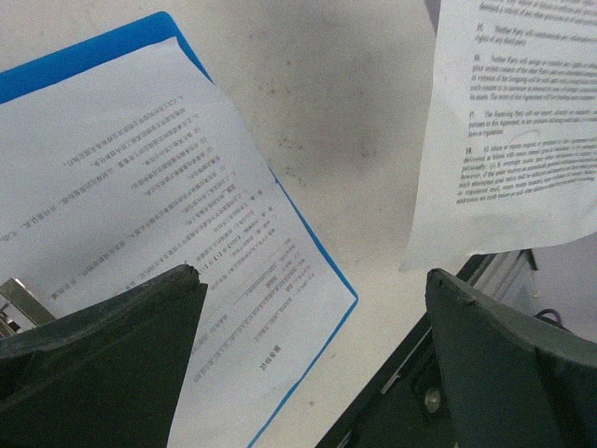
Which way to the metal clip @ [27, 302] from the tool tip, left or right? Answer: left
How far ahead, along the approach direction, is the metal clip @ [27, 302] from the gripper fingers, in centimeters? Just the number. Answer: 3.6
